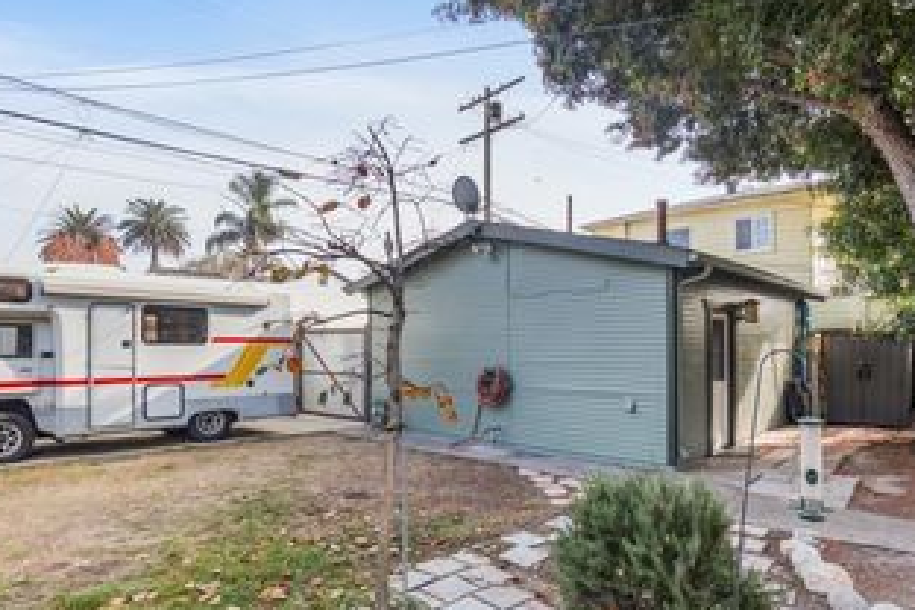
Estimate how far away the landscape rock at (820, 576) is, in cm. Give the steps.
Endpoints: (793, 570), (854, 589)
Actual size ≈ 39.7 cm
Size in the image = √((854 − 793)² + (589 − 570)²) = 64 px
Focal length ≈ 580 px
Depth = focal length × actual size / size in the image = 580 × 39.7 / 64 = 359.8 cm
